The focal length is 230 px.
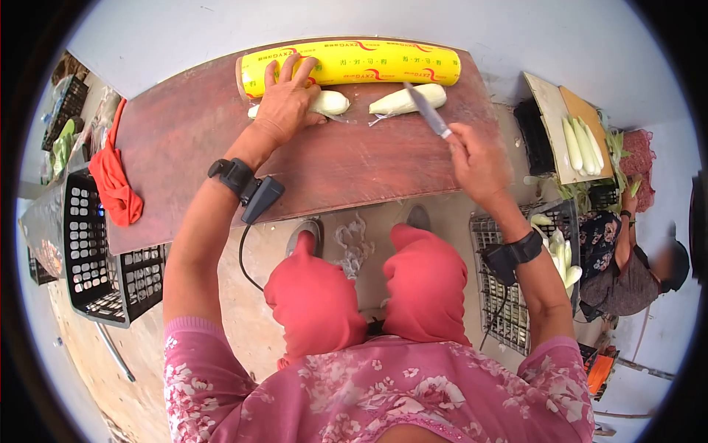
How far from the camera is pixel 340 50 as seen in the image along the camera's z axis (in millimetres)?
286

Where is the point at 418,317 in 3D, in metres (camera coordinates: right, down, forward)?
(0.073, 0.116, 0.273)

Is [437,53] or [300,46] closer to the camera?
[300,46]

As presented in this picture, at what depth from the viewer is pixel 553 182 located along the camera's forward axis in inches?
34.94

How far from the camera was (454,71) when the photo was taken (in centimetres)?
34.1

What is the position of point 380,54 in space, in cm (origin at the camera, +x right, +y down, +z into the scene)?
(3.0, -29.5, 30.3)

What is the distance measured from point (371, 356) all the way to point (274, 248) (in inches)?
19.09

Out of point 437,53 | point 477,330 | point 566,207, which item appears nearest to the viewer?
point 437,53

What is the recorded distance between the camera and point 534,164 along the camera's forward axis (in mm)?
810

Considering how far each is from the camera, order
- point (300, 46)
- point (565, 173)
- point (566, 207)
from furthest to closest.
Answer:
1. point (566, 207)
2. point (565, 173)
3. point (300, 46)

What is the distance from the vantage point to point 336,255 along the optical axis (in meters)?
0.66

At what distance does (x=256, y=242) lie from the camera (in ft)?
2.05

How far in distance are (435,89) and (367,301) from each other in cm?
59.1

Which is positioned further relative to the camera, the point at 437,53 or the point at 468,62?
the point at 468,62

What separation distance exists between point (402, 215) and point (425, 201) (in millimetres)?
98

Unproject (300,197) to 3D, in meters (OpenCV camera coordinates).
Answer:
(-0.103, -0.051, 0.365)

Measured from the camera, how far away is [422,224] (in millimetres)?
683

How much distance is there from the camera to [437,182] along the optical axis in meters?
0.41

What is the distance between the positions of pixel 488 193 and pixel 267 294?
0.33 meters

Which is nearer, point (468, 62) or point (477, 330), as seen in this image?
point (468, 62)

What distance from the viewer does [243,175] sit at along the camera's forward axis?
0.811ft

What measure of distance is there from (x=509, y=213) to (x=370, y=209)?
1.487 ft

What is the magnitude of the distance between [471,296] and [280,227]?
2.344 ft
